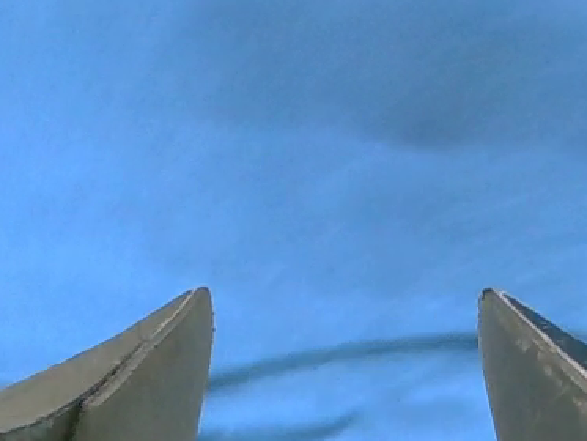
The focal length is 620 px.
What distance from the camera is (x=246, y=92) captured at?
0.631ft

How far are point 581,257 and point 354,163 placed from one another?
8.4 cm

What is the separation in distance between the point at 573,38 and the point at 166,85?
121mm

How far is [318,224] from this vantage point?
8.45 inches

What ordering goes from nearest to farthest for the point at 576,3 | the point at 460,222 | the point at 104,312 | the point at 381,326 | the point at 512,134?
1. the point at 576,3
2. the point at 512,134
3. the point at 460,222
4. the point at 381,326
5. the point at 104,312

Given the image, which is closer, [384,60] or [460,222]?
[384,60]

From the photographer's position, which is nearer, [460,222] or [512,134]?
[512,134]

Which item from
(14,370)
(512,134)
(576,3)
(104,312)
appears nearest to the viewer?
(576,3)

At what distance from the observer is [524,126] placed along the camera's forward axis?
0.592 feet

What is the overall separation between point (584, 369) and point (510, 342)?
0.027 meters

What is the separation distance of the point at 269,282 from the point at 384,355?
0.054 m

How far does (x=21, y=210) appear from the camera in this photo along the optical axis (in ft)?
0.781

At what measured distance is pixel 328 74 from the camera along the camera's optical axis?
0.604 feet

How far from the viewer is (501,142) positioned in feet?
0.606

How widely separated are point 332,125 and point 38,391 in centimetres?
12.6

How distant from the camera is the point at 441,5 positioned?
0.546ft

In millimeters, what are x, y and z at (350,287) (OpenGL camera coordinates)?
(21, -25, -228)

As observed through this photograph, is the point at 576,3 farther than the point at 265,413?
No

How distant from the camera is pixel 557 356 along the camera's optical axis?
96 millimetres

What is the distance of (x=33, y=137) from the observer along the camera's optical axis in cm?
21.8

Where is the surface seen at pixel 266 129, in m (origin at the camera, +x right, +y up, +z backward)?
(-0.008, 0.029, -0.199)

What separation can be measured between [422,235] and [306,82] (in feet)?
0.214

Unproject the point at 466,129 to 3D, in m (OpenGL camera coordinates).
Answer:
(0.053, 0.028, -0.185)
